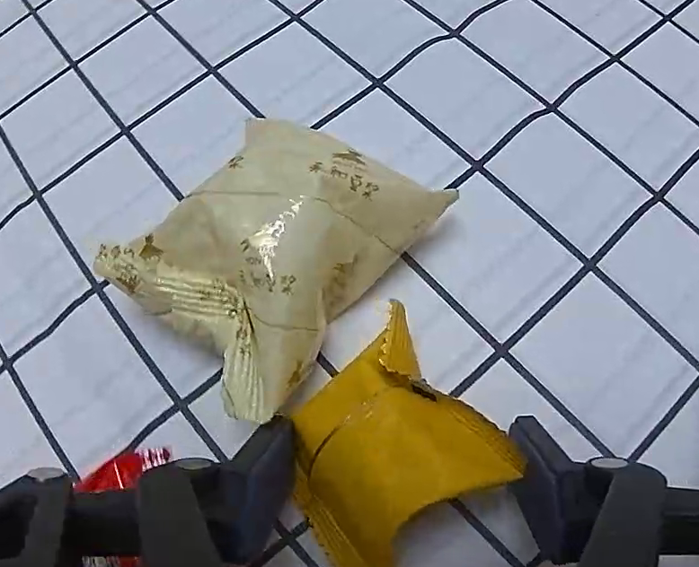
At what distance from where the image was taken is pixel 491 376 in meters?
0.177

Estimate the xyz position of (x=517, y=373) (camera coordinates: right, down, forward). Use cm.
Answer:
(4.5, 2.4, 17.7)

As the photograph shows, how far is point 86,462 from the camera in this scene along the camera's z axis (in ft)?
0.570

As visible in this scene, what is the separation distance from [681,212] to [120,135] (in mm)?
189

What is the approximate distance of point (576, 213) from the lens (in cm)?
19.6

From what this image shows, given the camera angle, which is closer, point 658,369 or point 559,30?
point 658,369

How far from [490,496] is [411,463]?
0.124ft

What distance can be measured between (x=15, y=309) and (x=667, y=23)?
257 millimetres

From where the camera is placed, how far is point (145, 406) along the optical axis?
0.180 meters

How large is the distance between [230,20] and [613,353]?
0.181 meters

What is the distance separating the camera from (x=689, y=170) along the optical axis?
0.200m

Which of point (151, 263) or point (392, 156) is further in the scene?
point (392, 156)

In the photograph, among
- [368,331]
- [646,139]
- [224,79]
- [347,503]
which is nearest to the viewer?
[347,503]

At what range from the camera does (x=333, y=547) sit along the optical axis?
0.147 metres

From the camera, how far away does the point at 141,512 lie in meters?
0.090

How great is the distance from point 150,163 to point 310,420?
11.0 cm

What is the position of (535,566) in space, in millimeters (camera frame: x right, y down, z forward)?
(46, 72, 154)

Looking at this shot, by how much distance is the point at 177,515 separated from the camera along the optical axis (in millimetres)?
89

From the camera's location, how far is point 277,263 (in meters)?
0.149

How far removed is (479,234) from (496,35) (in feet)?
0.278

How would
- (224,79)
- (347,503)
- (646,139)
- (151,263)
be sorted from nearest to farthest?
(347,503) → (151,263) → (646,139) → (224,79)

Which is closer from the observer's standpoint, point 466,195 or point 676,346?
point 676,346

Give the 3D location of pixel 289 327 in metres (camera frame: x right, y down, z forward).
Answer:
(-0.013, 0.010, 0.151)
